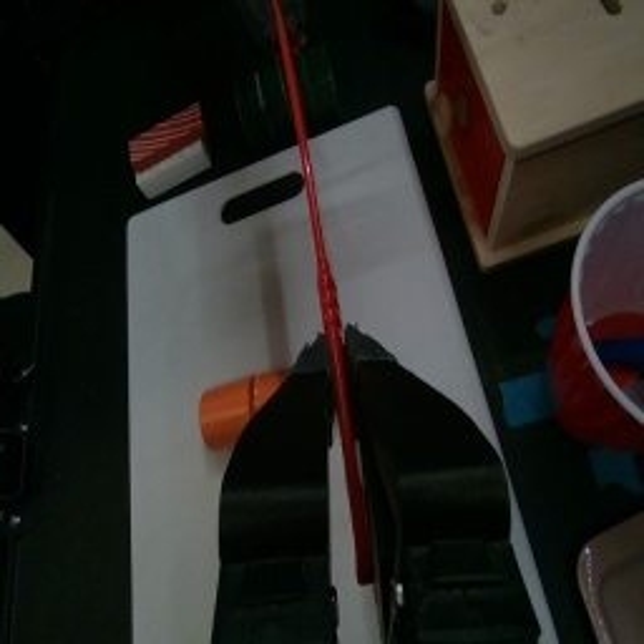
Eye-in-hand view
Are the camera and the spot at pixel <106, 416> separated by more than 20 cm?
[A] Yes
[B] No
A
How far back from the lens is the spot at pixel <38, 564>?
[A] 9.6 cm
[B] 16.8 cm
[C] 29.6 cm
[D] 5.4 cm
C
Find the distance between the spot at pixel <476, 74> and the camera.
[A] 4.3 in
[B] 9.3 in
B
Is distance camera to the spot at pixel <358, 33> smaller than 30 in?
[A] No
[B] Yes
B
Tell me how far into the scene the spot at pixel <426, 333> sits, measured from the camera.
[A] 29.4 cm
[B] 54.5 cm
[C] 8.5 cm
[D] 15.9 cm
A
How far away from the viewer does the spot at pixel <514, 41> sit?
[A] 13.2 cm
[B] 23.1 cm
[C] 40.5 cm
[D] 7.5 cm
B
